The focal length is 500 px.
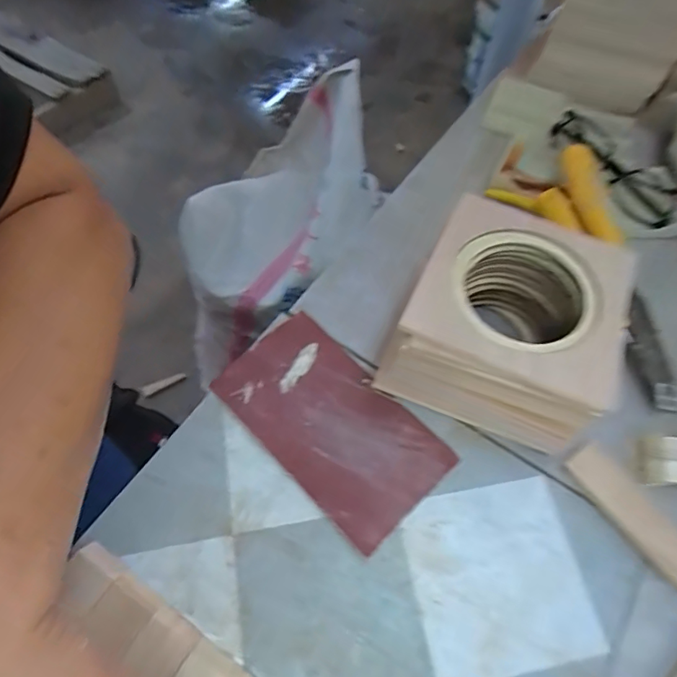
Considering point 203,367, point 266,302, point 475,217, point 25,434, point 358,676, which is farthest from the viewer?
point 203,367

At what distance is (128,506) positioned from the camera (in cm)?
31.5

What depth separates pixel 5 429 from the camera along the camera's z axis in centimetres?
20.2

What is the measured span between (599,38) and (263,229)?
51.9 centimetres

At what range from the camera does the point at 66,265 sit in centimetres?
26.3

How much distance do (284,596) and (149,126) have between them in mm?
1709

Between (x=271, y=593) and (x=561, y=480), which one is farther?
(x=561, y=480)

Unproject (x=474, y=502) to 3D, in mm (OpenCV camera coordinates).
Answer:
(90, 108, 326)

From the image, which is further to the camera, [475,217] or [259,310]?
[259,310]

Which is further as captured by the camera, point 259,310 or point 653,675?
point 259,310

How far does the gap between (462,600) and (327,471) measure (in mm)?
112

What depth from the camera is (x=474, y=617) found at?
29.5 cm

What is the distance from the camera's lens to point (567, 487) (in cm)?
33.6

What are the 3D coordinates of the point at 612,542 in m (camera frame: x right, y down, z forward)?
(0.179, 0.133, 0.323)

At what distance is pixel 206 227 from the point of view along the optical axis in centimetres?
82.2

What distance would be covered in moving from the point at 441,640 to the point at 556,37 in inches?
21.59

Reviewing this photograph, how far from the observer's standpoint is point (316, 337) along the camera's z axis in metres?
0.378

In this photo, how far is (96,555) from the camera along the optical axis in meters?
0.297

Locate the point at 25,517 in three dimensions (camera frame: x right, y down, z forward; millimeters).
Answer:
(-122, 69, 192)

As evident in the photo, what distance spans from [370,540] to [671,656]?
0.186 meters

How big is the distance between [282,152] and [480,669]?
3.068ft

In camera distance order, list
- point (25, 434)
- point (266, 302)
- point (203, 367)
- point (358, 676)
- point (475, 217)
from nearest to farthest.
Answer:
point (25, 434) → point (358, 676) → point (475, 217) → point (266, 302) → point (203, 367)

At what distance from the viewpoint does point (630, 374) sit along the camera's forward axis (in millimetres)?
376
